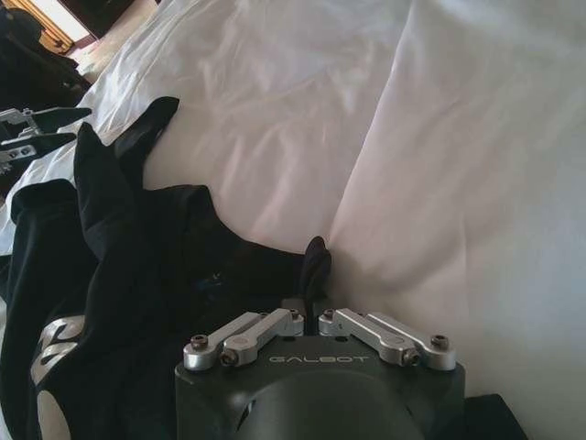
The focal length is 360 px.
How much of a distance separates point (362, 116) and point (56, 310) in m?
0.292

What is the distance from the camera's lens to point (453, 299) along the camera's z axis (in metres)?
0.176

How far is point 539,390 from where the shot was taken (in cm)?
14.2

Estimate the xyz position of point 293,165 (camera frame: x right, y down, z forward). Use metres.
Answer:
(0.004, -0.048, 0.297)

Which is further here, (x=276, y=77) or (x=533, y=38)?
(x=276, y=77)

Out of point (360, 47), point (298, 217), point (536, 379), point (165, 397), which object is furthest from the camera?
point (360, 47)

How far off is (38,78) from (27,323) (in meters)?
3.113

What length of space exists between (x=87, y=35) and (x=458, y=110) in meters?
4.853

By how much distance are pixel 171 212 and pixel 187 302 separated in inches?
4.02

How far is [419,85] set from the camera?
0.269 metres

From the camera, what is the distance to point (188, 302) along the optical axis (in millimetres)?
259

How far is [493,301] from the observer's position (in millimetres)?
164

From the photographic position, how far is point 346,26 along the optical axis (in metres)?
0.359

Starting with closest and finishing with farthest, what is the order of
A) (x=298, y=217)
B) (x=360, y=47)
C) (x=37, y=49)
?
(x=298, y=217), (x=360, y=47), (x=37, y=49)

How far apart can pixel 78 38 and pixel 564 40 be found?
16.411 ft

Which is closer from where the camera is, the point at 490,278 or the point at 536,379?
the point at 536,379

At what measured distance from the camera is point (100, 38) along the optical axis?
12.938ft

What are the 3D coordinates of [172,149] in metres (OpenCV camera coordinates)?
(-0.130, -0.082, 0.403)

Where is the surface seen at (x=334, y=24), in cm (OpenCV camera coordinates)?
(4.8, -20.6, 37.0)

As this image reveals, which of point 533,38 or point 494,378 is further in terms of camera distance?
point 533,38

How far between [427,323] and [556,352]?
53 mm

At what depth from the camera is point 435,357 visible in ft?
0.399

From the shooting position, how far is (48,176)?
1.721 ft
